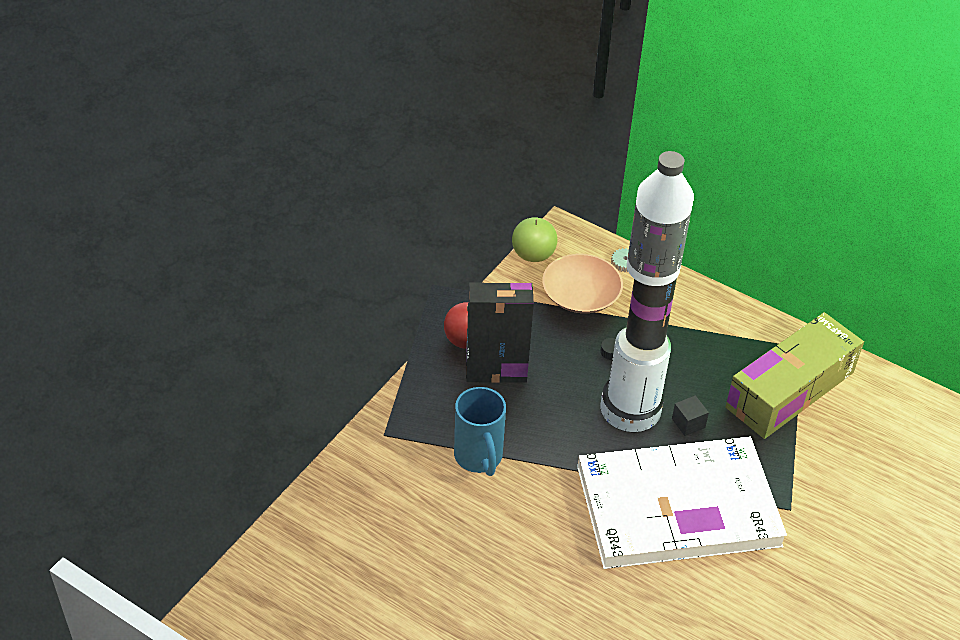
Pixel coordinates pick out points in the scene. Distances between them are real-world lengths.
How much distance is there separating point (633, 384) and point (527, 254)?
0.347 metres

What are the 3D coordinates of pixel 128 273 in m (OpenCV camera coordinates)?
(-0.743, -0.098, 3.039)

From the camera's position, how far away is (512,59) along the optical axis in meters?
3.589

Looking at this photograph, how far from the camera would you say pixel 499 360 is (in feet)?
6.569

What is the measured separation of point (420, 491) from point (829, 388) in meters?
0.604

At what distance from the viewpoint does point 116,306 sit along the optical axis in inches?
117.03

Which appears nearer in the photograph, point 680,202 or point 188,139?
point 680,202

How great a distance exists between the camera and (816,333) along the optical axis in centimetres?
202.8

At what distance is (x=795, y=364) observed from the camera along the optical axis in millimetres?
1987

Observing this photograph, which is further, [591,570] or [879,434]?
[879,434]

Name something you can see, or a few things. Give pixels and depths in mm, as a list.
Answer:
- bottle (660, 223): 1709 mm
- box (793, 375): 1973 mm

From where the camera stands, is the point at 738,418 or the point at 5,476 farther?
the point at 5,476

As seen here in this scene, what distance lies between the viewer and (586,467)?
1.906 meters

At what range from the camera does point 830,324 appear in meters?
2.041

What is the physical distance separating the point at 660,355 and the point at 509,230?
51.72 inches

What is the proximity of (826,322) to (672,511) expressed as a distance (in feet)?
1.277

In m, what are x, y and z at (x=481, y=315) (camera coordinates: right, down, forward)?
(0.002, -0.006, 1.934)

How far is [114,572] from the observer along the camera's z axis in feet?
8.323
